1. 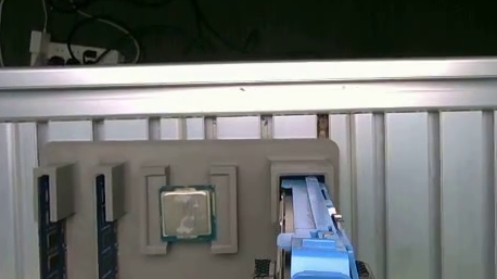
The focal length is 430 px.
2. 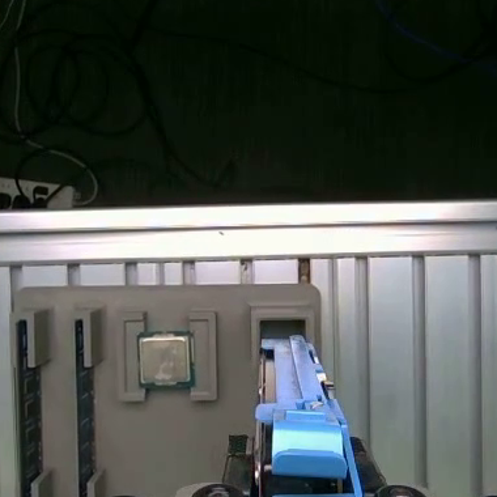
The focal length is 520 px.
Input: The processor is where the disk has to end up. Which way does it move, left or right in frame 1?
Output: Left
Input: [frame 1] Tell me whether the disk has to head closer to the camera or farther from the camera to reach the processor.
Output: Farther
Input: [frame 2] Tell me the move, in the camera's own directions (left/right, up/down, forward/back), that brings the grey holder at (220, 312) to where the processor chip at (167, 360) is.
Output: 34 millimeters to the left; 31 millimeters down; 10 millimeters back
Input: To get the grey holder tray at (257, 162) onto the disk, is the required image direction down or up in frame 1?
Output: Down
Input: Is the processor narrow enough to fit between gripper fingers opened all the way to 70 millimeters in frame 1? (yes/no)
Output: Yes
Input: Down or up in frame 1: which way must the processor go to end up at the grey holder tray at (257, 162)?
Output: Up
